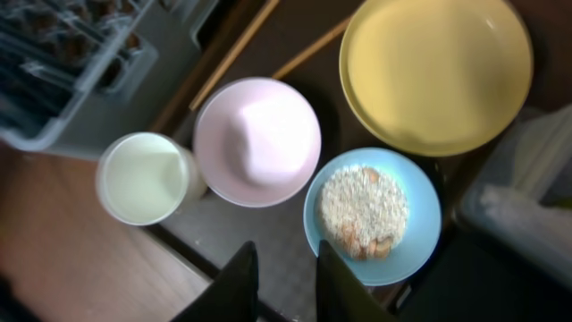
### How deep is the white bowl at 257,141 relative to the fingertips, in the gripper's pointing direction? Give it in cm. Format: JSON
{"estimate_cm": 22.5}

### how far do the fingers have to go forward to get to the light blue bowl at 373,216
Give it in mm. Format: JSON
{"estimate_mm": 171}

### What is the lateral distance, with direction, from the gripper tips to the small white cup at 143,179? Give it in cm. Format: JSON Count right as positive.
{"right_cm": -13.0}

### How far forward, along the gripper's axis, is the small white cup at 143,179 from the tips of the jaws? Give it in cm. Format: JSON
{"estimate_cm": 16.3}

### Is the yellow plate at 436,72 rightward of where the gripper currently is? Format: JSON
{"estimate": true}

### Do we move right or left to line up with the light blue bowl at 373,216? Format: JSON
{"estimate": "right"}

